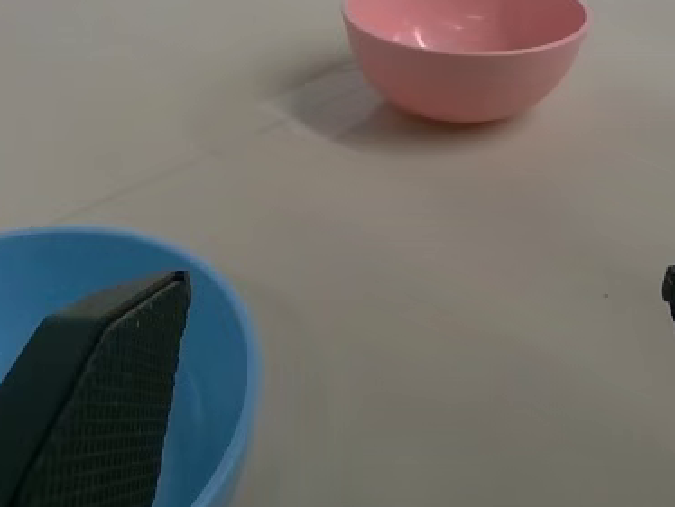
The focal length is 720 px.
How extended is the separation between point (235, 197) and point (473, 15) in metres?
0.188

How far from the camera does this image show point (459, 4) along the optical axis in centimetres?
41.4

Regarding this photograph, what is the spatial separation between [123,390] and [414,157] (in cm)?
29.0

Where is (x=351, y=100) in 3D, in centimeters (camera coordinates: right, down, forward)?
(0.8, -8.8, 40.7)

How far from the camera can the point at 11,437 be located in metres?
0.063

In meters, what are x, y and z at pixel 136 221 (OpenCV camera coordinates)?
(-0.091, -0.015, 0.326)

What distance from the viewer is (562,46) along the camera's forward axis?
329 millimetres

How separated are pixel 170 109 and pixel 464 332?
0.775ft

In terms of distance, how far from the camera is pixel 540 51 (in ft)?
1.069

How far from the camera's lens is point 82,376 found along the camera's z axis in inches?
2.71

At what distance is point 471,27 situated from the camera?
414 mm

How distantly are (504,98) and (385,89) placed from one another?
6.1cm

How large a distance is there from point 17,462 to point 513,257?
0.829ft

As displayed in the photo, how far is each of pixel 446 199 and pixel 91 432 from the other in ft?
0.885

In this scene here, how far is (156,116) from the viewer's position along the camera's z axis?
40.3 centimetres

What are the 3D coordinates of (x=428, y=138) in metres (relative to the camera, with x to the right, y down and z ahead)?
(0.048, -0.061, 0.369)

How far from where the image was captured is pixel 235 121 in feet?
1.290

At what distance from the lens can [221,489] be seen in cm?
16.3
